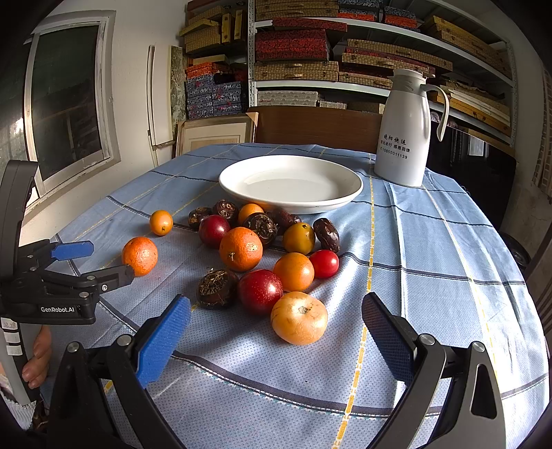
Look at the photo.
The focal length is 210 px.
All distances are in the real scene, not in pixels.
Prompt: How much distance lies between the spot at x=334, y=119 and the spot at x=262, y=68, point to point?
Response: 57.7 centimeters

Prompt: The spot at x=272, y=84 is it farther from camera than the spot at x=361, y=292?
Response: Yes

Prompt: I'm trying to figure out if the spot at x=246, y=104 or the spot at x=113, y=186 is closer to the camera. Which?
Response: The spot at x=113, y=186

Prompt: Verify: the spot at x=334, y=119 has smaller depth from the camera than the spot at x=248, y=311.
Response: No

Prompt: What distance separates the spot at x=262, y=68 from the camera?
Response: 104.2 centimeters

Prompt: What's the distance between the spot at x=272, y=84 and the spot at x=113, y=186?
Response: 121.1 centimeters

